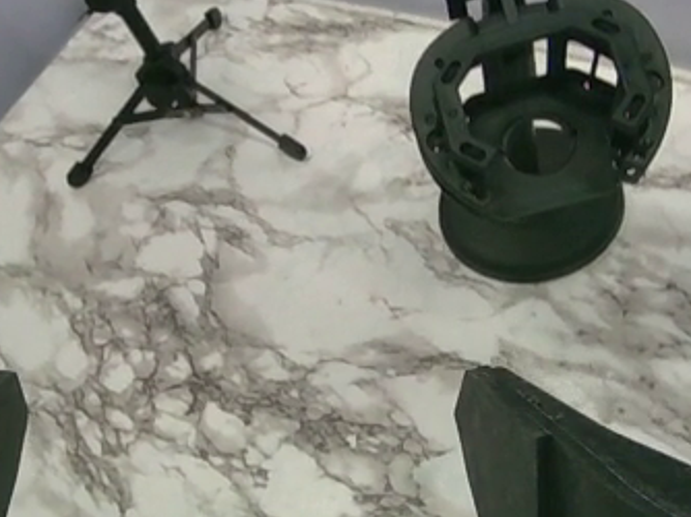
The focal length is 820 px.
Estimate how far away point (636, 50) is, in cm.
32.5
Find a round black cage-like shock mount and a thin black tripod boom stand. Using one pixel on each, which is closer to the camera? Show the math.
Round black cage-like shock mount: at (541, 102), depth: about 37.9 cm
Thin black tripod boom stand: at (172, 92), depth: about 60.8 cm
Comparison: 37.9 < 60.8
Closer: round black cage-like shock mount
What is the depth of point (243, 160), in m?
0.616
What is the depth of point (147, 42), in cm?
58.9
